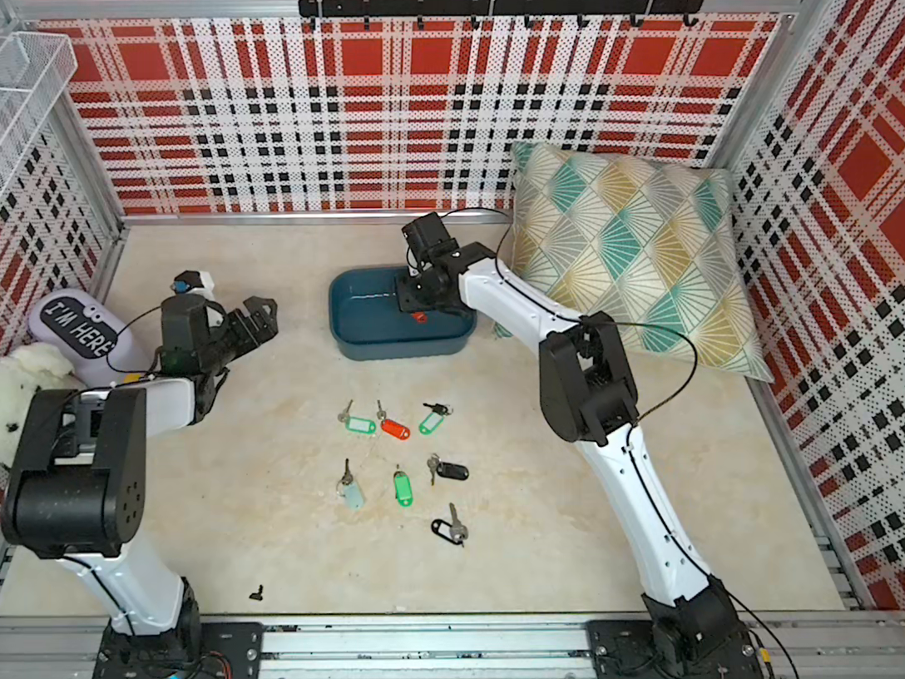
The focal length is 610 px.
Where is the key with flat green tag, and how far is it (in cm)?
(363, 426), 95.2 cm
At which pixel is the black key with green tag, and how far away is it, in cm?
(432, 421), 95.7 cm
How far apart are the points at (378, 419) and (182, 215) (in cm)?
64.2
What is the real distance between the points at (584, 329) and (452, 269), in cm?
19.8
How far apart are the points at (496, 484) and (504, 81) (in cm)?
66.8
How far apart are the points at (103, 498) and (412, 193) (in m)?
0.919
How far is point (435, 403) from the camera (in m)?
0.974
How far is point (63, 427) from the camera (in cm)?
53.9
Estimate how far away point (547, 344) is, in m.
0.665
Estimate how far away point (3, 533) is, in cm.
47.6
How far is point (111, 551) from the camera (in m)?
0.502
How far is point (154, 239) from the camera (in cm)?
122.6
